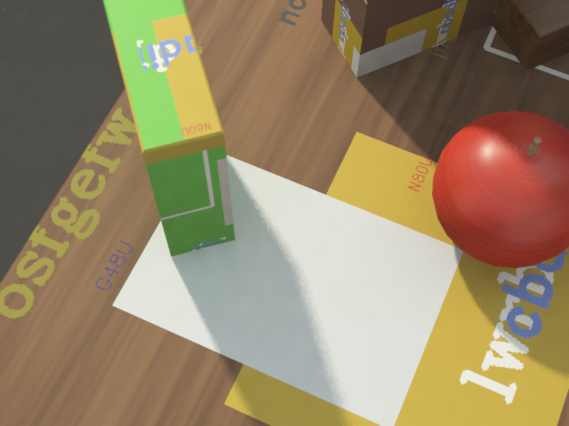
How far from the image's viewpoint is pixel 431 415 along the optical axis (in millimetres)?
344

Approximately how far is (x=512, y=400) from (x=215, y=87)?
19.1 cm

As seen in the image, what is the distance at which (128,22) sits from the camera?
0.317 metres

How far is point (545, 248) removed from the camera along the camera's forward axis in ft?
1.100

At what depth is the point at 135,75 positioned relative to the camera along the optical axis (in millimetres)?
307

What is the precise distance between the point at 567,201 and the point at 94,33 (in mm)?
1082

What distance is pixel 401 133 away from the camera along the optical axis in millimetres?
401

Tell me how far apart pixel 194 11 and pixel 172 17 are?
11.6 cm

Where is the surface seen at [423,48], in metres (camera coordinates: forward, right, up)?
(0.418, 0.066, 0.078)

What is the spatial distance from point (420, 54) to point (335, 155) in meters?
0.069

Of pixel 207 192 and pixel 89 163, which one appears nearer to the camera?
pixel 207 192

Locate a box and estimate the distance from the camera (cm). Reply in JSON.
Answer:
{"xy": [174, 121], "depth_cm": 29.9}

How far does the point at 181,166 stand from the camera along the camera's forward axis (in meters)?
0.309

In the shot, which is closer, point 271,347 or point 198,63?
point 198,63

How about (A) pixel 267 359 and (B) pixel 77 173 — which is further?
(B) pixel 77 173

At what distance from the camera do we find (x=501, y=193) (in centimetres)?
32.7

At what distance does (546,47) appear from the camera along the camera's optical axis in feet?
1.324

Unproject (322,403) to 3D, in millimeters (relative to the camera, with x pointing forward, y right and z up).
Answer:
(346, 15, -75)
